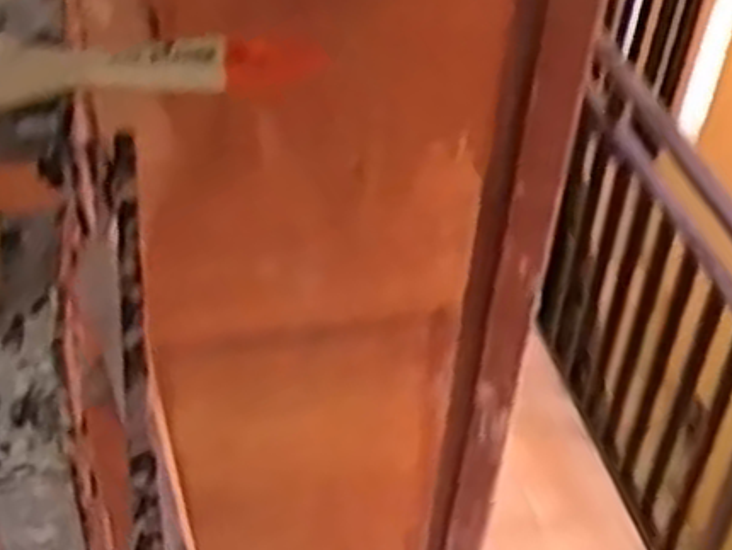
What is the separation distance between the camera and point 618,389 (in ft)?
9.002

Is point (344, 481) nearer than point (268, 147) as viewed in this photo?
No

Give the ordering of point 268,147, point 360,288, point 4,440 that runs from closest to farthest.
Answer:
1. point 4,440
2. point 268,147
3. point 360,288

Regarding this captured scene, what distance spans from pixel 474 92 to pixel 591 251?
5.370ft

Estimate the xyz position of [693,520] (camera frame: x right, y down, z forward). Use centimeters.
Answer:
(66.4, 49.6, 246.3)

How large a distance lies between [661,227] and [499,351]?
1.189 m

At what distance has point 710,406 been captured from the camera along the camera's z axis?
7.972 feet

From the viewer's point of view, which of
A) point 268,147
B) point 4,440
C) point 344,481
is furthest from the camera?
point 344,481

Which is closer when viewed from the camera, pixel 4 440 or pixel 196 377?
pixel 4 440

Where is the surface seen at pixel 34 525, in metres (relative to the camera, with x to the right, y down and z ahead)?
(-0.081, 0.061, 0.295)

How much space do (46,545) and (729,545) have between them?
2.339 meters

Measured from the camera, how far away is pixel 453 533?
1.631 m

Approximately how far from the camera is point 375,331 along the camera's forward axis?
136.1 centimetres

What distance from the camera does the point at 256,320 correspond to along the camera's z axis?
4.330 ft

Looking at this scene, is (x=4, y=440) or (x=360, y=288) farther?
(x=360, y=288)

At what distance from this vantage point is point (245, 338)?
1.334m

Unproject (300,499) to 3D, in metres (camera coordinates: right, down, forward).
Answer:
(-0.081, 0.278, 1.493)

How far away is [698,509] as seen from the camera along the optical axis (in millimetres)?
2454

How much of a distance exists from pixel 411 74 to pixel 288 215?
7.89 inches

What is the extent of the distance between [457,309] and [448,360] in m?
0.076

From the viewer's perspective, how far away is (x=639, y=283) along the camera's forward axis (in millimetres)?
2683

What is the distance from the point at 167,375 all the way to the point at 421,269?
310mm

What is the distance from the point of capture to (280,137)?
116.8cm
